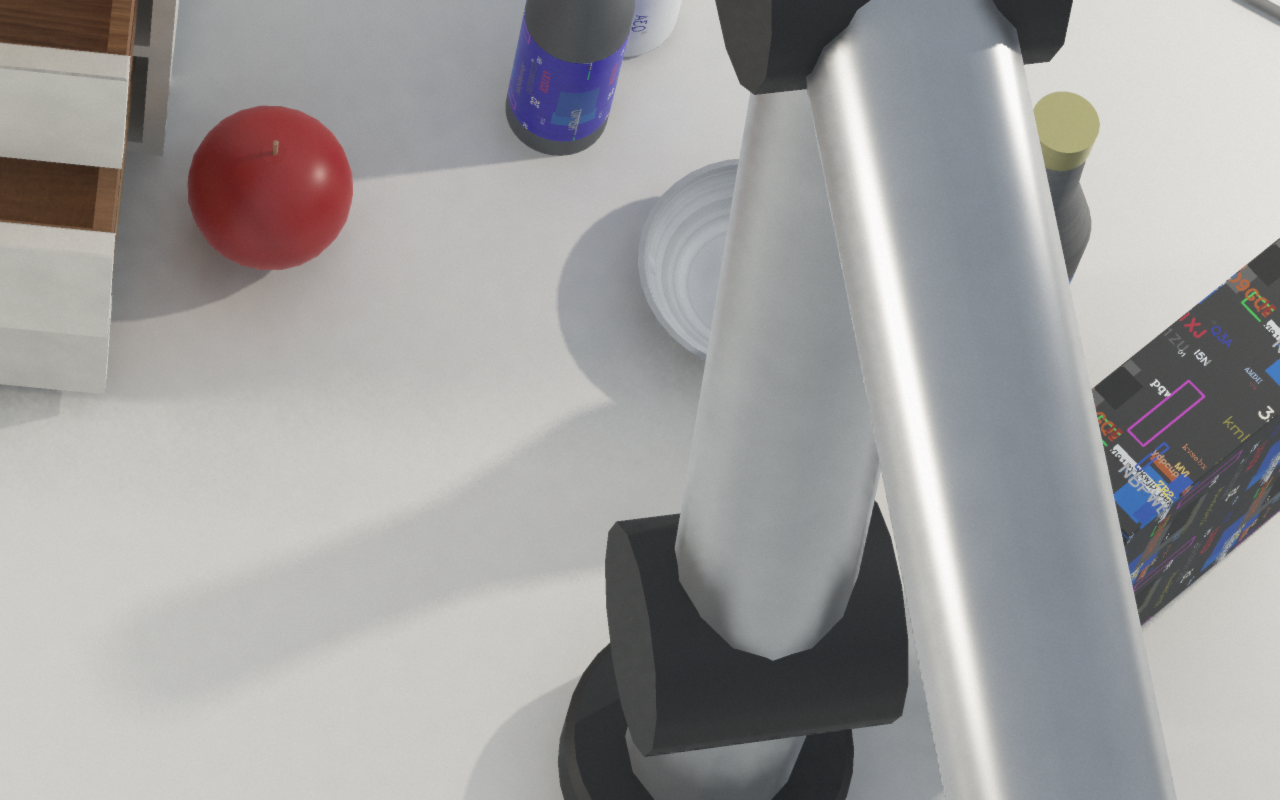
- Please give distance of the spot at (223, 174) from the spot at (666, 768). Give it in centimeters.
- 35 cm
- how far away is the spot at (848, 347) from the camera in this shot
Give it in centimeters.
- 199 cm
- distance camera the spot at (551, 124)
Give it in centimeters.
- 247 cm
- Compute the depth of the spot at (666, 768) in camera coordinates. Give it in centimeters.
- 230 cm
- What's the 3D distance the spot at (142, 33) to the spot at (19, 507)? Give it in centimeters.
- 22 cm
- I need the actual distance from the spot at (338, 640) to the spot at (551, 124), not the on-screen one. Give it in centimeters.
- 27 cm
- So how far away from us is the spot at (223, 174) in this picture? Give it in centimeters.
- 240 cm
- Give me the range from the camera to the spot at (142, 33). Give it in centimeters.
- 238 cm
